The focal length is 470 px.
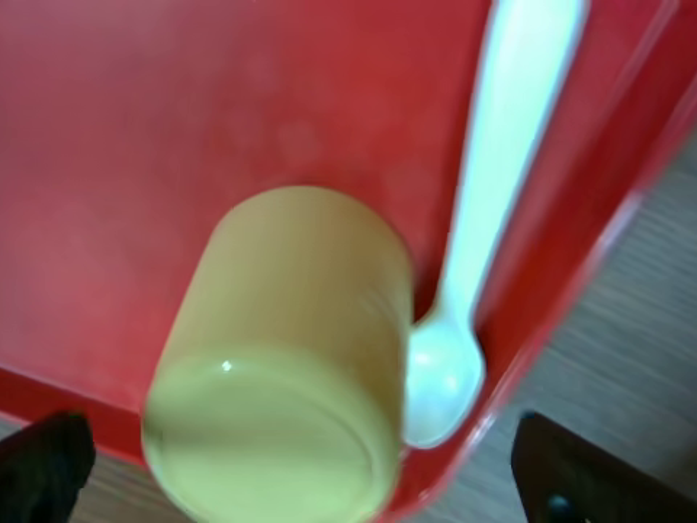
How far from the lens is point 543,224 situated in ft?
0.528

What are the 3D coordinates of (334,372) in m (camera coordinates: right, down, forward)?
(-0.003, 0.024, 0.103)

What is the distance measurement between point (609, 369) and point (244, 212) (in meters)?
0.147

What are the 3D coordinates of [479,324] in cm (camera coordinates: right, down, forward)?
(4.7, 2.3, 17.7)

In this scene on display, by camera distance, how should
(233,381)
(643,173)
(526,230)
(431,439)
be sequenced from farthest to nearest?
(431,439) → (526,230) → (643,173) → (233,381)

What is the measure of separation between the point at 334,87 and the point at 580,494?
0.120 meters

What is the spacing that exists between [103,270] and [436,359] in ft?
0.425

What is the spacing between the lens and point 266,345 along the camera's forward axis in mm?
102

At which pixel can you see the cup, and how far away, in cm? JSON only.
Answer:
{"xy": [289, 349], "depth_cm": 10.2}

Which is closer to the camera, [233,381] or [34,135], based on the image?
[233,381]

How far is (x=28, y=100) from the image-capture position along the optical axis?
148 mm

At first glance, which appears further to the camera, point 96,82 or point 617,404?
point 617,404

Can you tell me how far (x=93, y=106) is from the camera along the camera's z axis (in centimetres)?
14.9

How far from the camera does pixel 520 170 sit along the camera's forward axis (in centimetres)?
15.4

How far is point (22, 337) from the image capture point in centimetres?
18.9

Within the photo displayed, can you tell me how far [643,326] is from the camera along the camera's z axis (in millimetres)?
179

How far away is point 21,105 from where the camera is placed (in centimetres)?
14.9

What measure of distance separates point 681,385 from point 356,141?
153 millimetres
